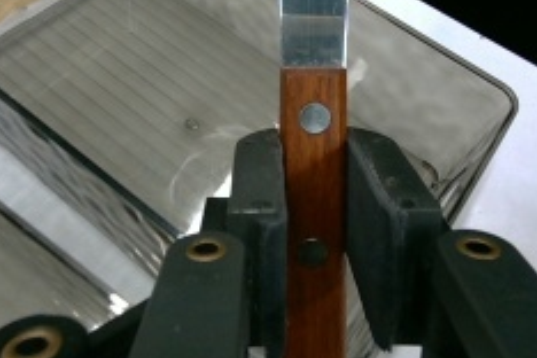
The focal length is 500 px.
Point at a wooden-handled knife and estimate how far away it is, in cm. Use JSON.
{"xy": [313, 205], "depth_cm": 9.2}
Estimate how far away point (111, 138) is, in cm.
27.3
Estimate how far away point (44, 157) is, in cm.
20.8
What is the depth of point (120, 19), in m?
0.319
